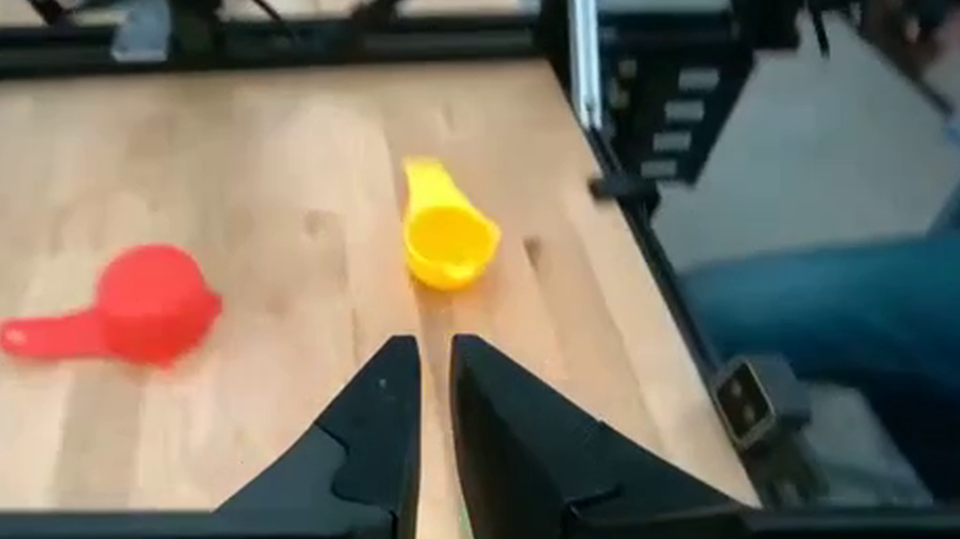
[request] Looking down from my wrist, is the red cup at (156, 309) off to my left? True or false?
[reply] True.
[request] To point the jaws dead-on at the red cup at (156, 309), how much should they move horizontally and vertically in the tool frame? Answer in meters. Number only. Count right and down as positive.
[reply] [-0.158, 0.134]
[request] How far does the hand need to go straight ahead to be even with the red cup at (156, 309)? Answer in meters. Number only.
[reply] 0.301
